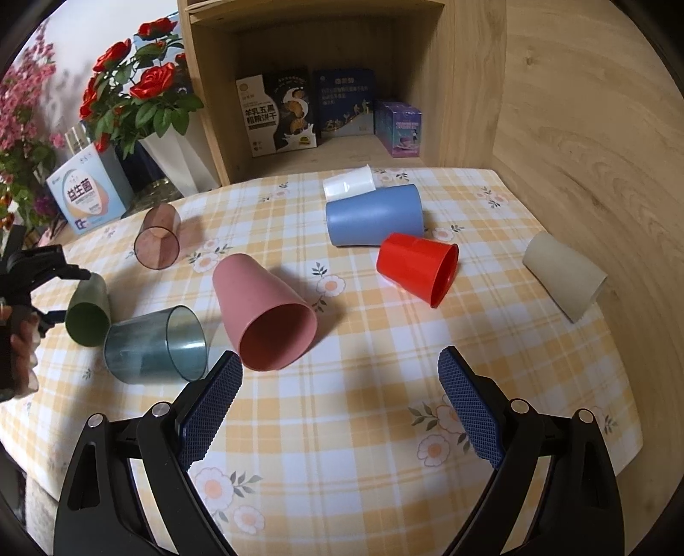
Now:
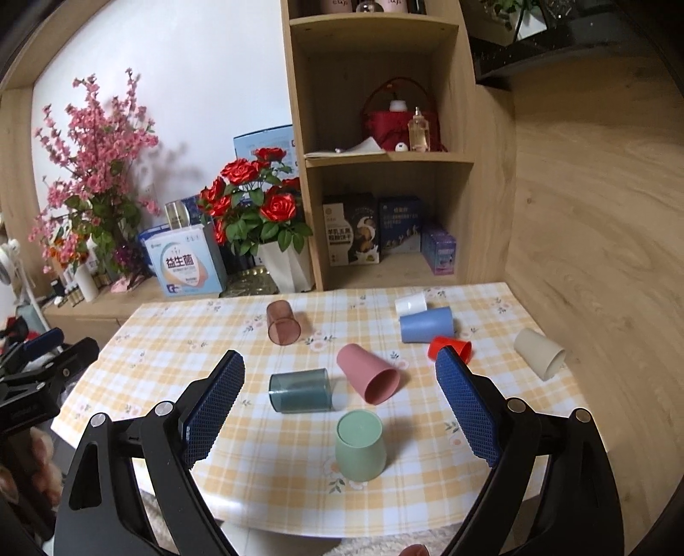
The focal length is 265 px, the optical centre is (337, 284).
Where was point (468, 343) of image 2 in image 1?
[453, 249]
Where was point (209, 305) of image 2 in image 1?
[105, 232]
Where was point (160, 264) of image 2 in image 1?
[63, 200]
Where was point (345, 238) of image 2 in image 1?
[268, 119]
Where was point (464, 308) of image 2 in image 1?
[438, 196]
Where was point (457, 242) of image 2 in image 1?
[423, 114]
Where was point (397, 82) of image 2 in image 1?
out of view
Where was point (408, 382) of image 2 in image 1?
[340, 323]
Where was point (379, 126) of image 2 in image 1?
out of view
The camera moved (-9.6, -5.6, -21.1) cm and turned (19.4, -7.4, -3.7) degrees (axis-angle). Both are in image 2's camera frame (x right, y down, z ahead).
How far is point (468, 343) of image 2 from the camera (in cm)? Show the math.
Same point in image 1: (453, 249)
Lens distortion: too large to triangulate
Estimated depth ≈ 42.6 cm
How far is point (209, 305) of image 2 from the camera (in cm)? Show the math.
Same point in image 1: (105, 232)
Lens distortion: too large to triangulate
Estimated depth ≈ 73.0 cm
